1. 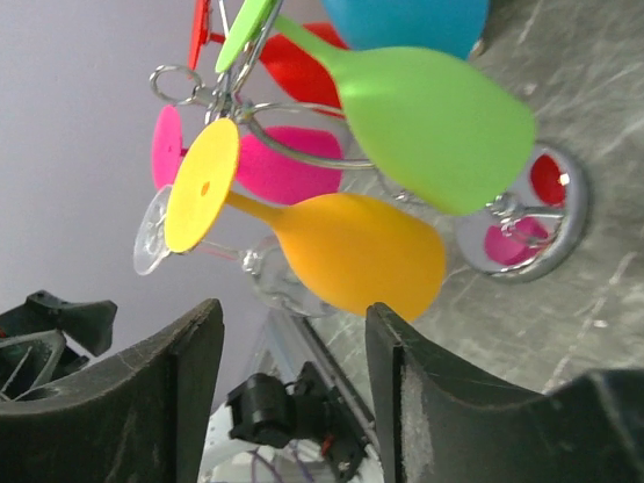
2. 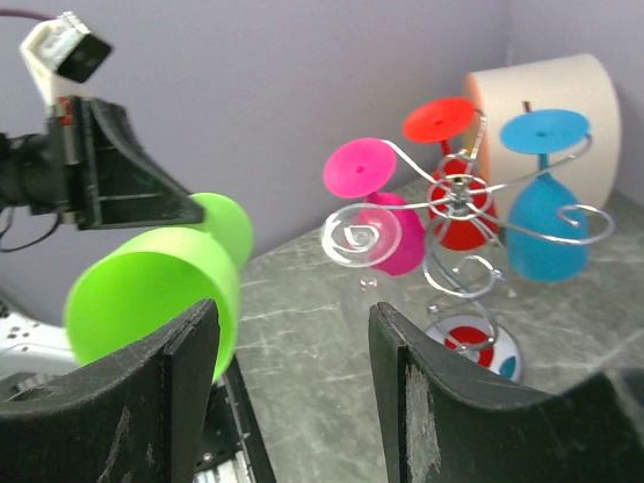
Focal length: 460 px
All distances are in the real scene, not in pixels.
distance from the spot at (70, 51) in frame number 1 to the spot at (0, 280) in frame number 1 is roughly 35.9 cm
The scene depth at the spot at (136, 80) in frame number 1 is 66.2 cm.
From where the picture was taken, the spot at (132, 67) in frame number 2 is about 63.4 cm away.
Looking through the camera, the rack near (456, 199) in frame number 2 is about 41.6 cm away.
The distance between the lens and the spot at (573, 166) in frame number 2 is 61.9 cm.
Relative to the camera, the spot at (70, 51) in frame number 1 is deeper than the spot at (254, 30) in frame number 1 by 41.4 cm.
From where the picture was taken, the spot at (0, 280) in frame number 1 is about 68.3 cm away.
